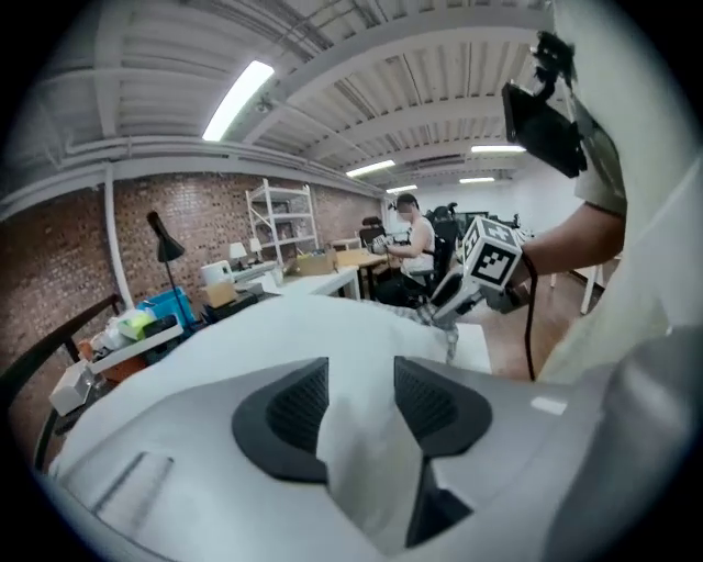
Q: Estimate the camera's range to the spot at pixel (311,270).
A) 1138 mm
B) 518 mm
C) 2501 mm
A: A
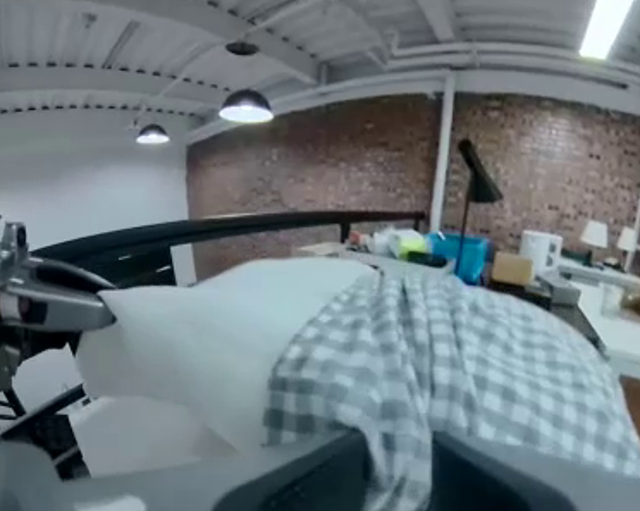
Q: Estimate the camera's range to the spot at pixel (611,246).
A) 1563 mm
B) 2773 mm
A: A
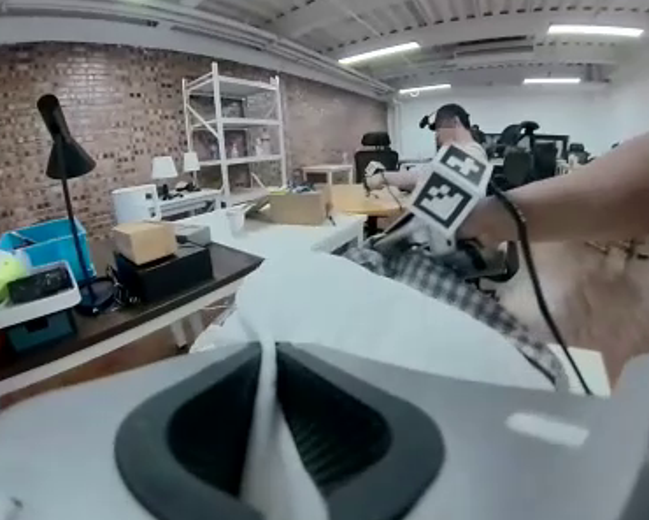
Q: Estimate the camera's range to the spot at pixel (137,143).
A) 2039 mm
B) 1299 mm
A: A
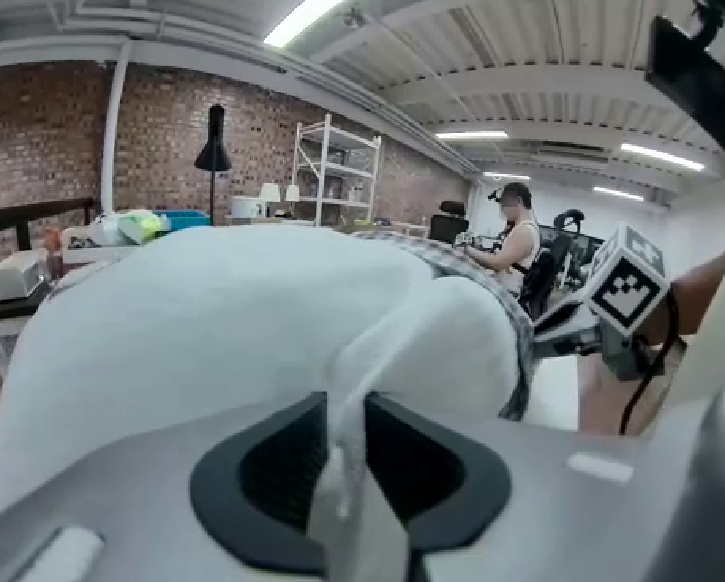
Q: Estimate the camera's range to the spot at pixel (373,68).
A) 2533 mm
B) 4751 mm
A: A
